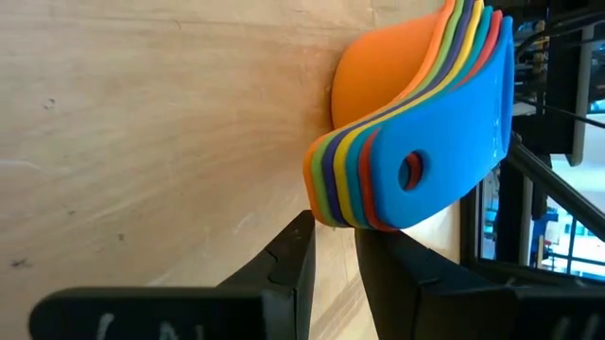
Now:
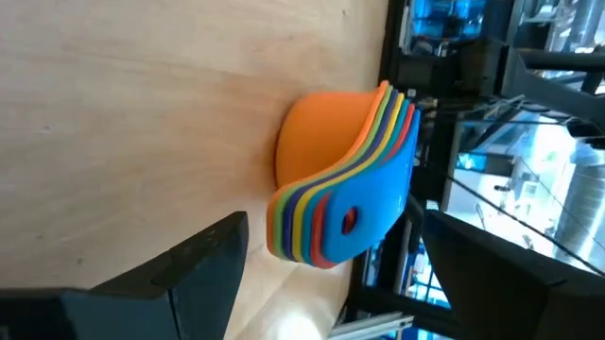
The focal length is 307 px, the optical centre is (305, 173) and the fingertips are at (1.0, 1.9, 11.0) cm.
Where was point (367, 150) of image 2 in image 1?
[435, 76]
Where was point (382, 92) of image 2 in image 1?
[451, 5]
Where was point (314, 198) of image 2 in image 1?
[355, 145]
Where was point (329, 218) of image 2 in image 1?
[377, 169]
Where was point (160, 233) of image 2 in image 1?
[206, 206]
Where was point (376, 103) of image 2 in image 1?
[444, 19]
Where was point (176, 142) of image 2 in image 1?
[203, 107]
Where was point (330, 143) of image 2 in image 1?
[391, 83]
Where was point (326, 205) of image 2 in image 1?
[371, 152]
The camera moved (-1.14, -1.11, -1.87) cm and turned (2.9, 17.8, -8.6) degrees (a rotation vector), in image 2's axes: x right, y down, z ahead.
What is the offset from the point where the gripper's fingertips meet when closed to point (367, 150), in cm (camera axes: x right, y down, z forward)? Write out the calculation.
Same point in image 1: (435, 76)
Lens distortion: small
Corrected for the turn = (435, 76) rotated by (-2.9, -17.8, 8.6) degrees = (342, 112)
Parallax in y = 112 − 150 = -38 px
Pixels from centre = 112 − 173 = -61 px
Depth = (focal length × move down − pixels from centre × move ahead) ÷ parallax = (307 × (-1.11) − (-61) × (-1.87)) ÷ (-38) = (-340.77 − 114.07) ÷ (-38) = -454.84 ÷ (-38) = 12.0 cm
Right of the camera = (x − centre x) × depth ÷ focal length = (367 − 305) × 12.0 ÷ 307 = 2.4 cm
Down from the camera = (y − centre y) × depth ÷ focal length = (150 − 173) × 12.0 ÷ 307 = -0.9 cm
Offset = (right, down, depth) − fingertips = (2.4, -0.9, 12.0) − (1.0, 1.9, 11.0) = (1.4, -2.8, 1.0) cm
Would the fingertips close on that exact spot? no
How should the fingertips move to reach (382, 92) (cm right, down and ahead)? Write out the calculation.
Same point in image 1: (451, 5)
Lens distortion: small
Corrected for the turn = (451, 5) rotated by (-2.9, -17.8, 8.6) degrees = (363, 54)
Parallax in y = 54 − 92 = -38 px
Pixels from centre = 54 − 173 = -119 px
Depth = (focal length × move down − pixels from centre × move ahead) ÷ parallax = (307 × (-1.11) − (-119) × (-1.87)) ÷ (-38) = (-340.77 − 222.53) ÷ (-38) = -563.3 ÷ (-38) = 14.8 cm
Right of the camera = (x − centre x) × depth ÷ focal length = (382 − 305) × 14.8 ÷ 307 = 3.7 cm
Down from the camera = (y − centre y) × depth ÷ focal length = (92 − 173) × 14.8 ÷ 307 = -3.9 cm
Offset = (right, down, depth) − fingertips = (3.7, -3.9, 14.8) − (1.0, 1.9, 11.0) = (2.7, -5.8, 3.8) cm
Would the fingertips close on that exact spot? no
